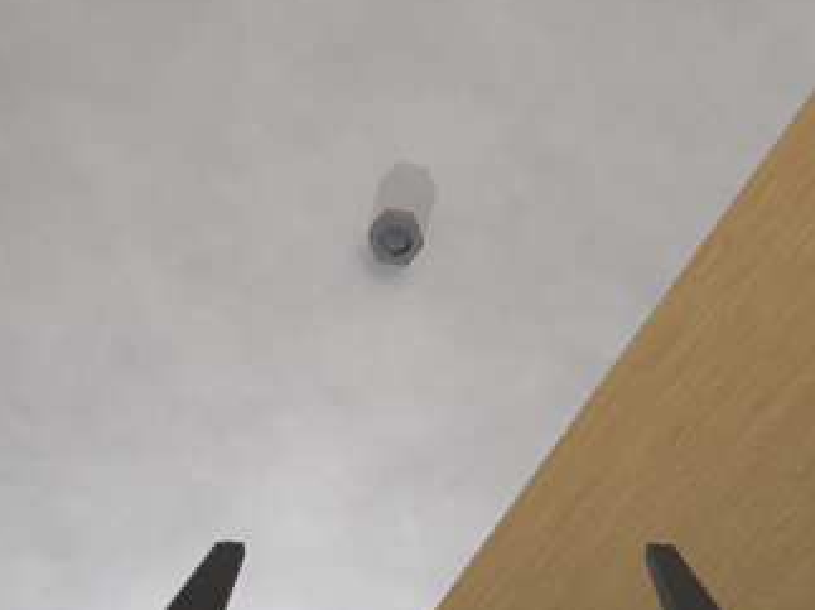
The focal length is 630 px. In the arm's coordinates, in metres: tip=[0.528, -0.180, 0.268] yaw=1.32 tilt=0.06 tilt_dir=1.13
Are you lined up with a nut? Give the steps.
Nut: pixel (387, 250)
Spot straight below the gripper: (423, 245)
Error right in the image ≈ -0.019 m
Error up in the image ≈ 0.000 m
Image right, in the arm's axes = (cos(yaw), sin(yaw)) = (cos(1.32), sin(1.32)) = (0.248, 0.969)
Image up, in the arm's axes = (-sin(yaw), cos(yaw)) = (-0.969, 0.248)
Move = error right × image right + error up × image up = -0.019 × (0.248, 0.969) + 0.000 × (-0.969, 0.248) = (-0.005, -0.018) m
New position = tip + move = (0.528, -0.180) + (-0.005, -0.018) = (0.523, -0.198) m
Distance to move = √((-0.005)² + (-0.018)²) = 0.019 m
Lined up (within 0.02 m)? 0.019 < 0.02, so yes
